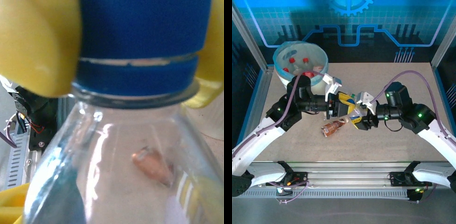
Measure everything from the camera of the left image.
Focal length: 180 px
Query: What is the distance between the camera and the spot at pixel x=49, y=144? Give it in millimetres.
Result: 488 millimetres
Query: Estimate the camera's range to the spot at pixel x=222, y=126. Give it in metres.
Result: 0.405 metres
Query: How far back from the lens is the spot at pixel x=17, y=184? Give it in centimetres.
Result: 42.8 centimetres
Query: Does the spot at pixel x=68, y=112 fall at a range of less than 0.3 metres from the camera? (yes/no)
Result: No
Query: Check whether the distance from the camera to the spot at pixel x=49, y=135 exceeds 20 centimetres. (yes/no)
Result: Yes
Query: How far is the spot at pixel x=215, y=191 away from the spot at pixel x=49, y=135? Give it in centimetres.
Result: 47.7 centimetres
